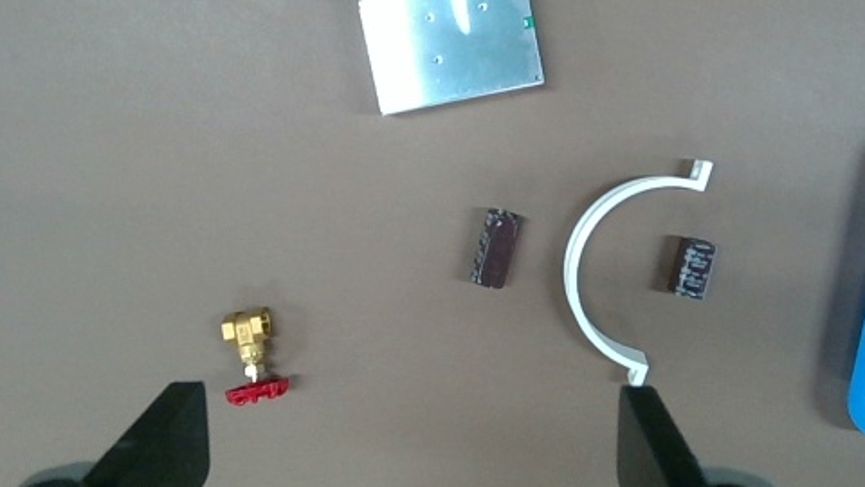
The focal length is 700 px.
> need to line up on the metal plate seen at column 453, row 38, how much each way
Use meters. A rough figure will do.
0.01 m to the right, 0.12 m up.
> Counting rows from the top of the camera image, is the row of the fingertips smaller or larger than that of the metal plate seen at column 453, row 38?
Larger.
